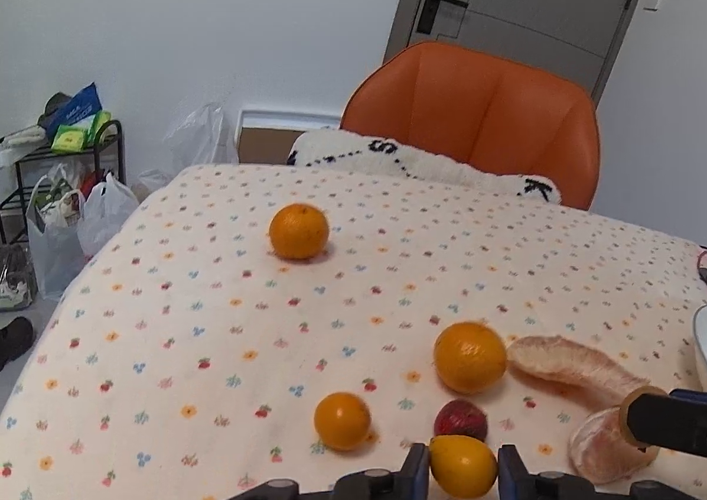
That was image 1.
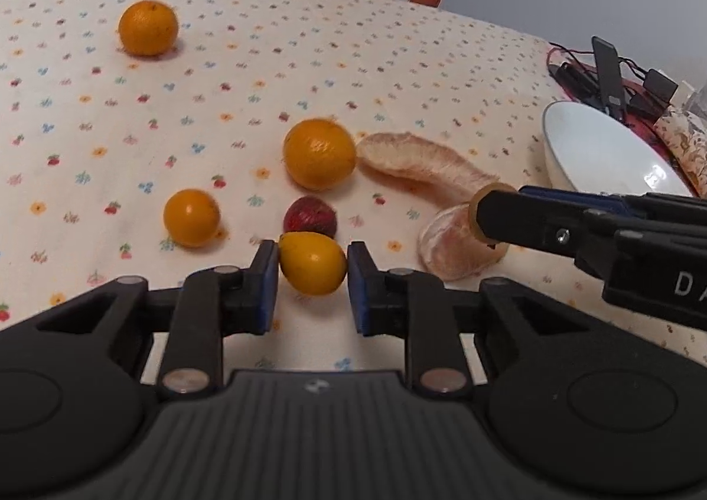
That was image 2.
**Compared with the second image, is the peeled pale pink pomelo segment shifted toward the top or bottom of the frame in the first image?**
bottom

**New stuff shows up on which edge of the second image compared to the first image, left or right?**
right

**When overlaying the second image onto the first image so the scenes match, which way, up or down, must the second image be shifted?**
down

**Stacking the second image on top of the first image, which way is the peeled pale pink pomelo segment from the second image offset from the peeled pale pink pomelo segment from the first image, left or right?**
left

